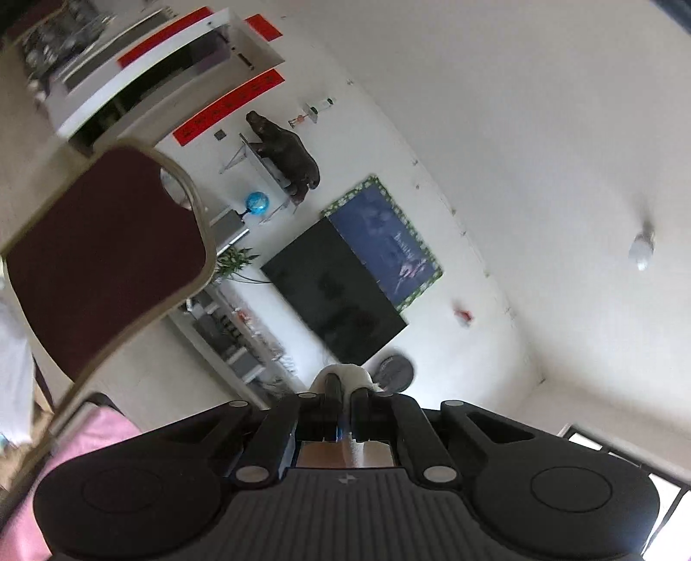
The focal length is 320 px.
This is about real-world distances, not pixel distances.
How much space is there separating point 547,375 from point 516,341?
655mm

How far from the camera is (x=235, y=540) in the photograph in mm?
41

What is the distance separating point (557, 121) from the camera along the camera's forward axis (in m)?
1.431

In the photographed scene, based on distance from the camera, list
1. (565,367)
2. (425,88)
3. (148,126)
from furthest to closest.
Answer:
(565,367)
(148,126)
(425,88)

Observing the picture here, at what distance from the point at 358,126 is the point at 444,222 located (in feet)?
4.029

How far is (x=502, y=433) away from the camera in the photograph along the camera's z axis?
0.077 metres

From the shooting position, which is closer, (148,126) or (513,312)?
(148,126)

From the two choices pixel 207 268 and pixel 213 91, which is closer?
pixel 207 268

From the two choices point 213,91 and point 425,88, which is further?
point 213,91

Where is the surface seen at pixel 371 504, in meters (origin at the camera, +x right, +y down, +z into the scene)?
(0.004, 0.038, 0.052)

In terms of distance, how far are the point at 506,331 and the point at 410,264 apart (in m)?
1.389

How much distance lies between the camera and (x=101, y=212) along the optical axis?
1.565 ft

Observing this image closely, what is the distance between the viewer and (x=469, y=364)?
123.39 inches

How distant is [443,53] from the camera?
1.691 meters

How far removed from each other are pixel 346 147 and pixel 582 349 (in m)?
2.956

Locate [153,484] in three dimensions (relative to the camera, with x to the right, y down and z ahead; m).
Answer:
(-0.041, 0.037, 0.050)

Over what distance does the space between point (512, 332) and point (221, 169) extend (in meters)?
3.351

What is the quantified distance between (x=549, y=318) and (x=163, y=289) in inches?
126.17

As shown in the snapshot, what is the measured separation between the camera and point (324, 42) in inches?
94.94

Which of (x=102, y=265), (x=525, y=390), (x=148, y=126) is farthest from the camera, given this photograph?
(x=525, y=390)

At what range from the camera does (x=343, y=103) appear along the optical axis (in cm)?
257.3

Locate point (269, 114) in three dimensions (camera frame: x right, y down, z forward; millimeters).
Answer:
(-697, -1675, 2420)

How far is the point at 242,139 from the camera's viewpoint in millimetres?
2387
